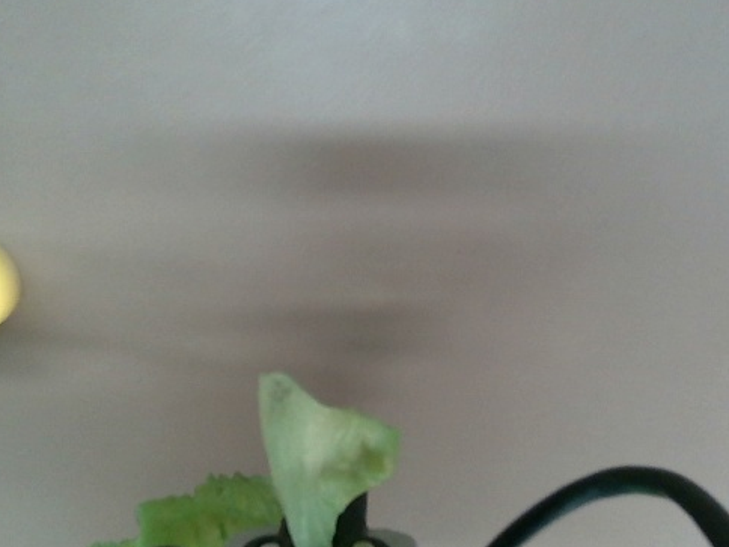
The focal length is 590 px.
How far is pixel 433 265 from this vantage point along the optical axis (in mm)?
332

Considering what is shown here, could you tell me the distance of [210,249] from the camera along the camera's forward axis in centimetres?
32.8

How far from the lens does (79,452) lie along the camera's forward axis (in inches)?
14.62

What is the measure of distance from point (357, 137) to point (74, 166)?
15.2cm

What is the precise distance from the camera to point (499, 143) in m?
0.311

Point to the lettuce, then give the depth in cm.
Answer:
(315,466), 14.5 cm

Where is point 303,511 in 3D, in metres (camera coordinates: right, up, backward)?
(-0.014, -0.055, -0.131)

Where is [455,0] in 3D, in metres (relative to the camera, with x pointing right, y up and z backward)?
(0.045, 0.134, -0.289)

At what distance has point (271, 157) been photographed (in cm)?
31.2

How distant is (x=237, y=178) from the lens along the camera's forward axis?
0.316 m

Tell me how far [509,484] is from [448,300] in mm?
141

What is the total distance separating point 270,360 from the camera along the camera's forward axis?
0.350 m

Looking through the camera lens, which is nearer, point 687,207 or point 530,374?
point 687,207

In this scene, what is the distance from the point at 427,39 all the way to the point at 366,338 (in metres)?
0.166

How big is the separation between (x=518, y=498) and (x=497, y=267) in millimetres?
166

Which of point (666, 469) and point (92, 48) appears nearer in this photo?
point (92, 48)

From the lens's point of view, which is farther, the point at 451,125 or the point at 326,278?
the point at 326,278

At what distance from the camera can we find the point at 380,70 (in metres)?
0.299
